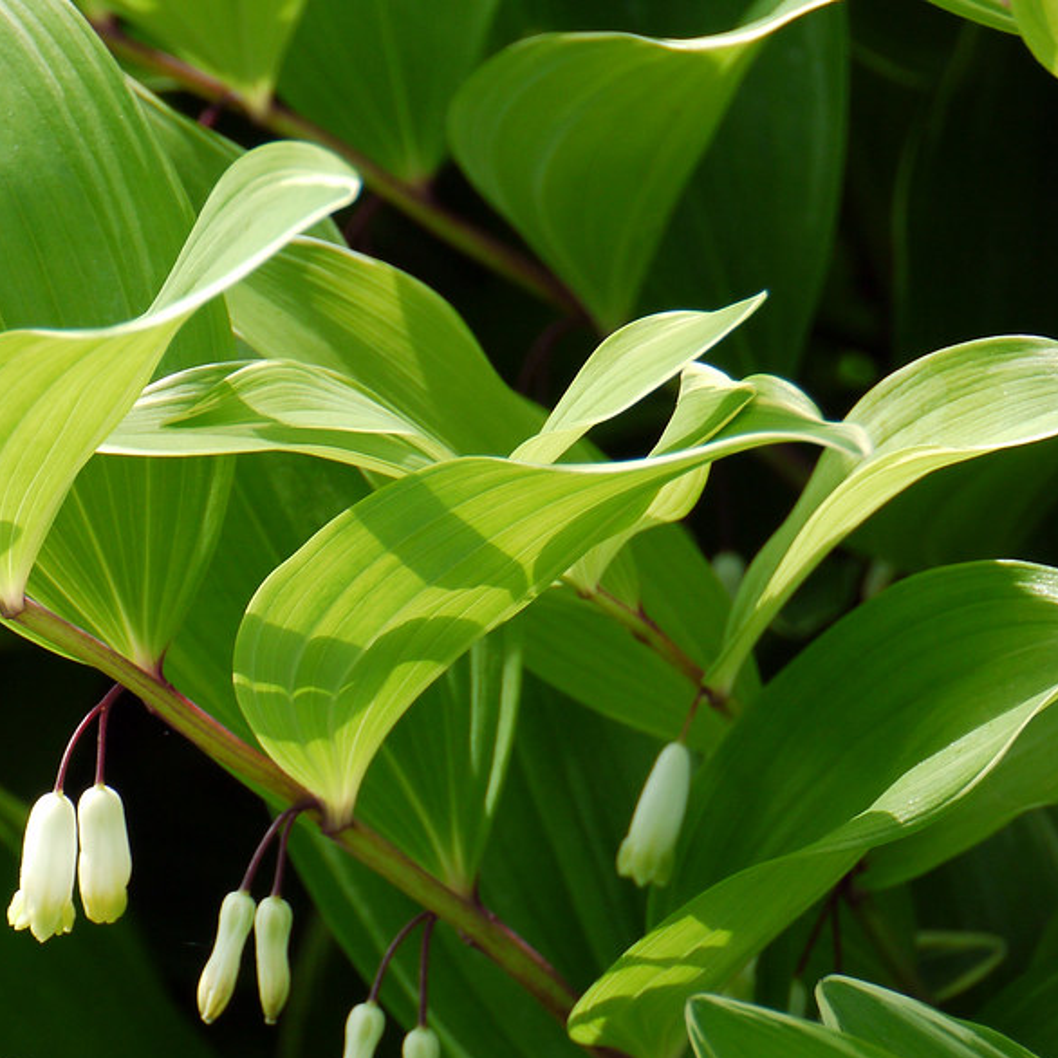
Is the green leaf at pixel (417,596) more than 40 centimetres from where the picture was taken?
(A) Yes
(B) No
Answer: B
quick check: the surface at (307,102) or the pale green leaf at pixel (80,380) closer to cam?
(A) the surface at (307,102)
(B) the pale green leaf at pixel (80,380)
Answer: B
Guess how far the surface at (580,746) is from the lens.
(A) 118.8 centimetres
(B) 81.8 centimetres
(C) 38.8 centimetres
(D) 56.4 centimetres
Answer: C
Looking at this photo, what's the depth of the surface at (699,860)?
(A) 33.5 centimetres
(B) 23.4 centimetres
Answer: A
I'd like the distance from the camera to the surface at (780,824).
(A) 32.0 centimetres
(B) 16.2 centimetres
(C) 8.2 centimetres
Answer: A
